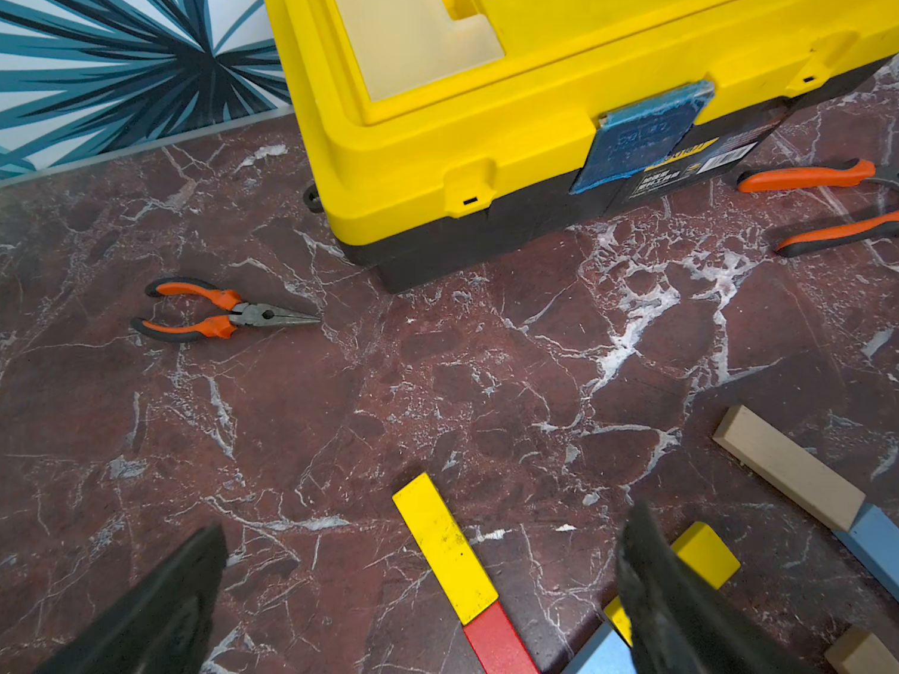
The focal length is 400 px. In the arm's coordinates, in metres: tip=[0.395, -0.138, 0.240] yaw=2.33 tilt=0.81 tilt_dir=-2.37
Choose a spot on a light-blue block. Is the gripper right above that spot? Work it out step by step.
Light-blue block: pixel (874, 541)
Spot straight below the gripper: (425, 492)
Gap right in the picture: about 0.301 m
Gap up in the picture: about -0.030 m
Picture right, in the arm's axes = (cos(yaw), sin(yaw)) = (cos(2.33), sin(2.33)) = (-0.688, 0.725)
Picture up, in the arm's axes = (-sin(yaw), cos(yaw)) = (-0.725, -0.688)
Move = gap right * picture right + gap up * picture up = 0.301 * (-0.688, 0.725) + (-0.030) * (-0.725, -0.688) = (-0.185, 0.239) m
Goal = tip + move = (0.395, -0.138) + (-0.185, 0.239) = (0.210, 0.101) m
Distance to move = sqrt((-0.185)^2 + 0.239^2) = 0.302 m
Lined up (within 0.02 m)? 0.302 >= 0.02, so no
